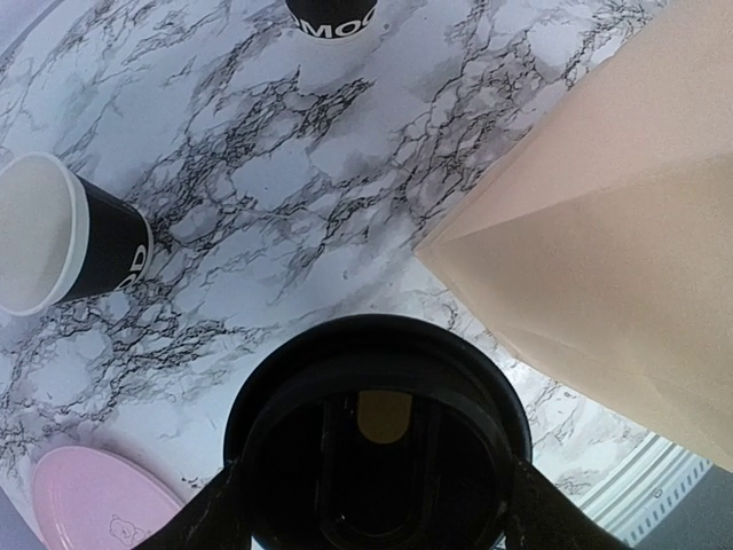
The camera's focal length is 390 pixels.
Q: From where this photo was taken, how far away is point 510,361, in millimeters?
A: 267 mm
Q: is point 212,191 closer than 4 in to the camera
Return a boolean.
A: False
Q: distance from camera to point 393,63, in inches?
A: 10.3 in
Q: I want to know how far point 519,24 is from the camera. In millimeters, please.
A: 267 mm
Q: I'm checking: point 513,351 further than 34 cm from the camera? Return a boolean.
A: False
